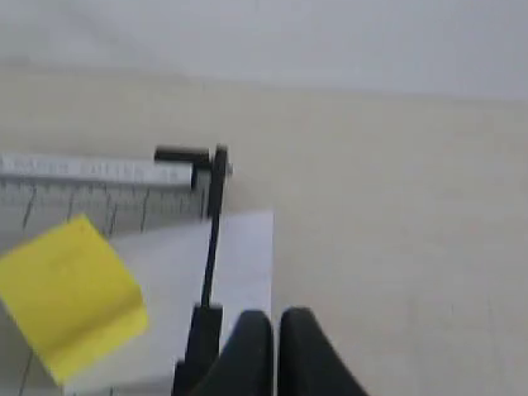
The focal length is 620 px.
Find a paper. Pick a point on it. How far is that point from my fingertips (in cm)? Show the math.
Where the fingertips would meet: pixel (276, 353), depth ≈ 12.0 cm
Paper: pixel (69, 290), depth ≈ 33.2 cm
Ahead = object depth - fingertip depth = 33.2 - 12.0 = 21.2 cm
Right of the fingertips ≈ -11.1 cm
Down from the fingertips ≈ 2.2 cm
Straight-line distance = √(ahead² + right² + down²) = √(21.2² + (-11.1)² + 2.2²) = 24.0 cm
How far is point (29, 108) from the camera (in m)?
0.541
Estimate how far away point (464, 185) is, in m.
0.520
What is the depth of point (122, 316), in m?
0.351
